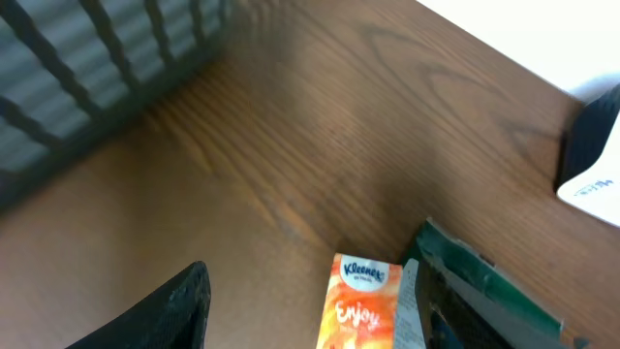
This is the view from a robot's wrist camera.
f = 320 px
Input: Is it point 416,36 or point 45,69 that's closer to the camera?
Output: point 45,69
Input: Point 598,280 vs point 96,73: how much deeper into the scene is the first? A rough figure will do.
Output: approximately 7 centimetres
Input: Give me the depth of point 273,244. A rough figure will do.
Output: approximately 26 centimetres
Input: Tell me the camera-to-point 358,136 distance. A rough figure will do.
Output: approximately 32 centimetres
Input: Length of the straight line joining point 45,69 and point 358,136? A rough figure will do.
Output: approximately 25 centimetres
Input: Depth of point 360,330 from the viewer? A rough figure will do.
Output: approximately 21 centimetres
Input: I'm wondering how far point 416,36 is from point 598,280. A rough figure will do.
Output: approximately 32 centimetres
